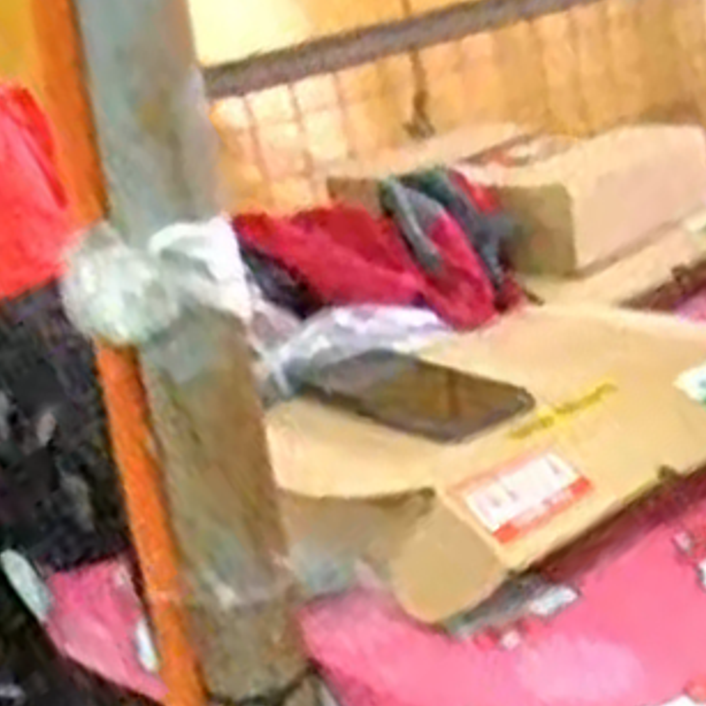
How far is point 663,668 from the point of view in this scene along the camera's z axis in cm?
87.9

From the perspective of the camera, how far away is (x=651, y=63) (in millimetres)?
1950

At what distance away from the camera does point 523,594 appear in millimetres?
977

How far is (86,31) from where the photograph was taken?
2.687 feet

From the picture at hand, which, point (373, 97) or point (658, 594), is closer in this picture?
point (658, 594)

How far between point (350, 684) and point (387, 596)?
0.223ft

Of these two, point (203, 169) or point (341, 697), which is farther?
point (341, 697)

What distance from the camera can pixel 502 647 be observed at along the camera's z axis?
3.034 feet

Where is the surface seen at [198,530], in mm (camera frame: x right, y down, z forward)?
(-79, 92, 897)

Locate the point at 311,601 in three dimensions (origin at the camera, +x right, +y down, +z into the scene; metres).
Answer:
(-0.023, 0.145, 1.005)

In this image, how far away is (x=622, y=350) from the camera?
44.08 inches

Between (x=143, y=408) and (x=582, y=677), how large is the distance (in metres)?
0.267

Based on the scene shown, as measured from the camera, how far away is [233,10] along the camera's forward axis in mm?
1808

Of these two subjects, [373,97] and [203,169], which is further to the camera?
[373,97]

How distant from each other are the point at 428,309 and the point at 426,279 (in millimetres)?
36

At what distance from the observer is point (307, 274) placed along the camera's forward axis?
1243 mm

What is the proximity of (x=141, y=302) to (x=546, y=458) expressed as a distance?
28.8 centimetres

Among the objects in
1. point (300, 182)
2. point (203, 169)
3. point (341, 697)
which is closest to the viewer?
point (203, 169)

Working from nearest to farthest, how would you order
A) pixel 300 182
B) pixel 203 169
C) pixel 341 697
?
pixel 203 169 → pixel 341 697 → pixel 300 182

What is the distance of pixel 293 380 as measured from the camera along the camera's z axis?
1.136 metres

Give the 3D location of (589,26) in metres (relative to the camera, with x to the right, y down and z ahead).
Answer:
(0.265, -0.367, 1.864)

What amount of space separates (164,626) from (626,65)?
1.182 metres

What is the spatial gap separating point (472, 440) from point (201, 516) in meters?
0.216
